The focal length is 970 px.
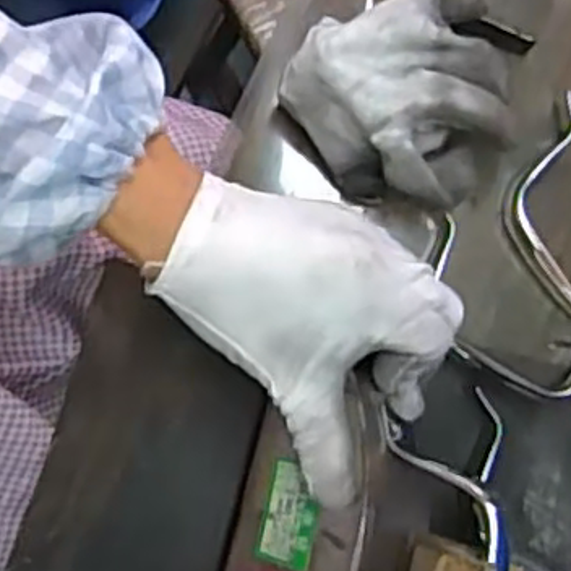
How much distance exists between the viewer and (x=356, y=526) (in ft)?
1.202

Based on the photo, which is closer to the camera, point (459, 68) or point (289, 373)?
point (289, 373)

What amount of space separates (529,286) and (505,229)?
0.029 m

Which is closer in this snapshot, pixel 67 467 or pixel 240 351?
pixel 240 351

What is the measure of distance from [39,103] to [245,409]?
159 millimetres

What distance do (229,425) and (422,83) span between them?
0.546ft

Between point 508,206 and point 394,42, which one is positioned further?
point 508,206

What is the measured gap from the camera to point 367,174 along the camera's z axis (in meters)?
0.433

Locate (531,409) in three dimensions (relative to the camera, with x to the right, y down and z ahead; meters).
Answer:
(0.112, 0.057, 0.451)

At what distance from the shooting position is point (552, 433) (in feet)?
1.488

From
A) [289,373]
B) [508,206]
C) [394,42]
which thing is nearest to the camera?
[289,373]

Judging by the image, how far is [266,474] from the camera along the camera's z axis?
1.292 feet

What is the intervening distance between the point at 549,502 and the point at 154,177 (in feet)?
0.774

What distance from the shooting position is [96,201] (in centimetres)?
34.3

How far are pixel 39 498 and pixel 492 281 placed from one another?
0.754ft

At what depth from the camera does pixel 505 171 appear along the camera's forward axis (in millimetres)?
458

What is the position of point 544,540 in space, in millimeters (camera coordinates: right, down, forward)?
(116, 115, 447)

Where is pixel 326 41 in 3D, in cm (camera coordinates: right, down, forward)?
(1.7, -10.1, 40.1)

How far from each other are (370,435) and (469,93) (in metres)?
0.146

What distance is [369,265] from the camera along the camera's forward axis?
35.6 cm

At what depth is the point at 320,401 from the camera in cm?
36.3

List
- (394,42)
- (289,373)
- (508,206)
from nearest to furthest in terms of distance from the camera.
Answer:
(289,373) → (394,42) → (508,206)

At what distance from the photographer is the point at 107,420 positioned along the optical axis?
1.436 ft
